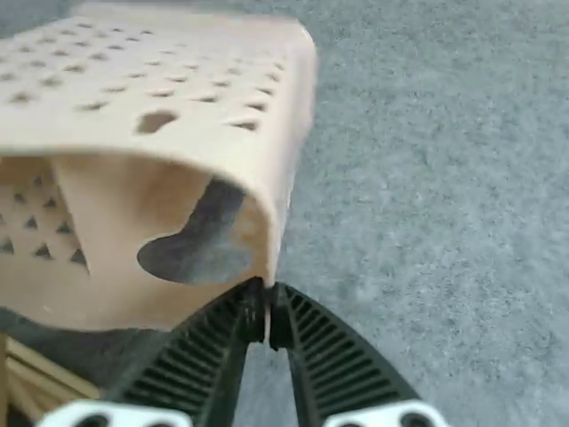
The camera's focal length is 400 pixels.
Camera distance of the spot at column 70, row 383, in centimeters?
18.7
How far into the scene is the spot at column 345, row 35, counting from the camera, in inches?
13.2
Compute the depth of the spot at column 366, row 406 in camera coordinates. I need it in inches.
3.1
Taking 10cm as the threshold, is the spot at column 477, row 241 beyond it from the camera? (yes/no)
Yes
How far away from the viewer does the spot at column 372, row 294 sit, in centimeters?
22.5
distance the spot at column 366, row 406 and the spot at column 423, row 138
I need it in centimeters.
24.1
